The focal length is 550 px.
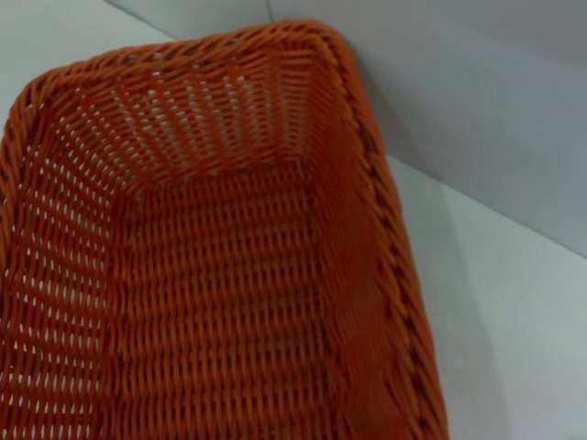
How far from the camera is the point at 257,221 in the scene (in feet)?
1.166

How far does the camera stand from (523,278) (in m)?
0.310

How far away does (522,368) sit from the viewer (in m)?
0.287

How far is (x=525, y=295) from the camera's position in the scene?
0.305 metres

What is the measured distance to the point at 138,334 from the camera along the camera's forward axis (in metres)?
0.332

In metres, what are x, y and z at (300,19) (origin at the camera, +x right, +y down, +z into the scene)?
(0.000, -0.112, 0.309)

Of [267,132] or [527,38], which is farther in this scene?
[267,132]

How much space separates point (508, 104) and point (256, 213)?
0.168 meters

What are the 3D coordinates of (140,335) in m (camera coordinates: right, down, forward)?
(-0.094, 0.068, 0.331)

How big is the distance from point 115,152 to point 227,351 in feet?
0.480

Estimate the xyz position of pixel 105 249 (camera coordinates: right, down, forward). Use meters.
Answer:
(-0.124, 0.018, 0.358)

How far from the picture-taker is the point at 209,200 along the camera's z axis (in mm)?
370

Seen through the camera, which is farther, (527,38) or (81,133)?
(81,133)

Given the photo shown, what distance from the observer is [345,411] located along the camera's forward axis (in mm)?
287

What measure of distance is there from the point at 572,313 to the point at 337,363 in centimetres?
12.6

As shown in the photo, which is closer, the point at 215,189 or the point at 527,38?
the point at 527,38

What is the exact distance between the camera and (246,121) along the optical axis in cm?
34.7

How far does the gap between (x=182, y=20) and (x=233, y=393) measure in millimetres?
285

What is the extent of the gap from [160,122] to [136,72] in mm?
37

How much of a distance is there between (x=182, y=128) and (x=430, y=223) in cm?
16.3

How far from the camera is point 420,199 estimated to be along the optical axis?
34.6 centimetres
